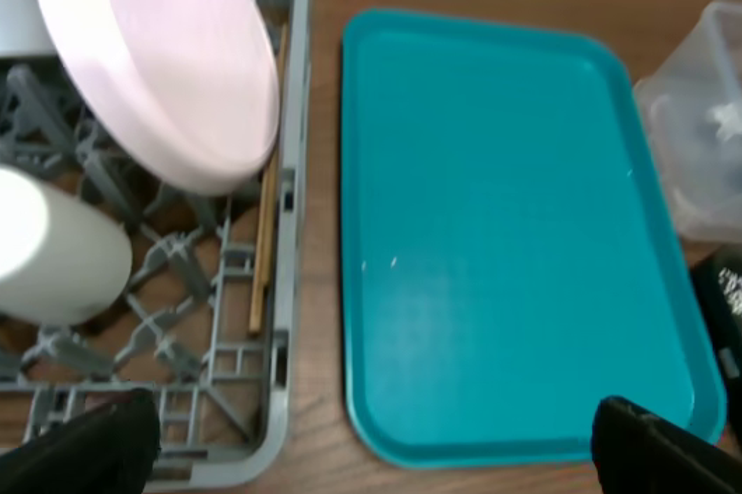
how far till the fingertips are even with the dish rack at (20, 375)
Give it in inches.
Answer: About 5.6 inches, forward only.
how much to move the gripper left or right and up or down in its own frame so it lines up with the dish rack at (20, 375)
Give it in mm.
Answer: Move 218 millimeters left and 116 millimeters down.
